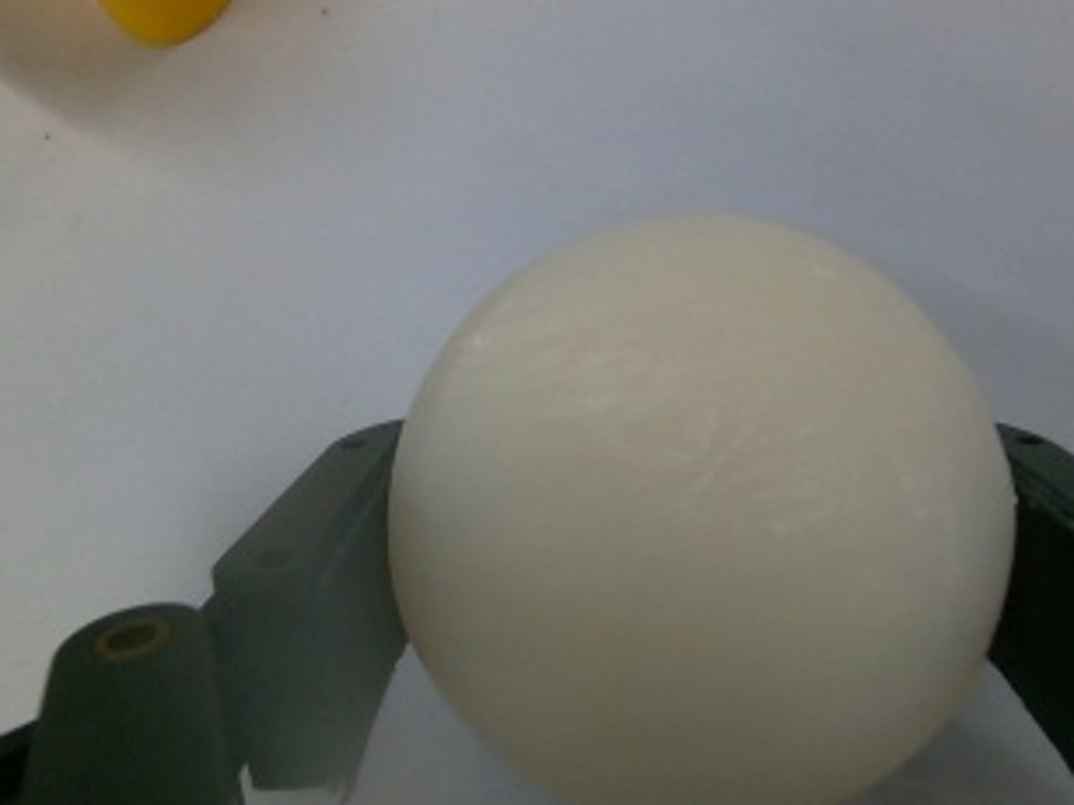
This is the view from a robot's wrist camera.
Prompt: Any idea how wide the white ball is? Tell me briefly.
Response: Just about 6.1 cm.

Prompt: How far away does the white ball sit from the point where this was shot? Tell me briefly.
Response: Looks like 6.8 cm.

